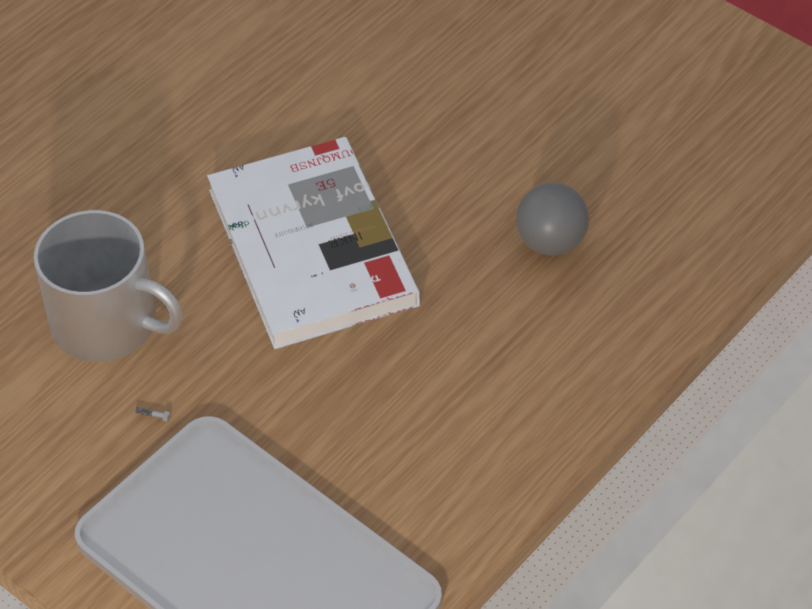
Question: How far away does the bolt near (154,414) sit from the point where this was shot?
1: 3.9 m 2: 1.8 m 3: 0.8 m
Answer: 2

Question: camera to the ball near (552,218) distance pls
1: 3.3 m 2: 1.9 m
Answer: 2

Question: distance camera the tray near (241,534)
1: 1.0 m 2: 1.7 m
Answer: 2

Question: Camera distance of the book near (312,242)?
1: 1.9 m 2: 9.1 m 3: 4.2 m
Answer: 1

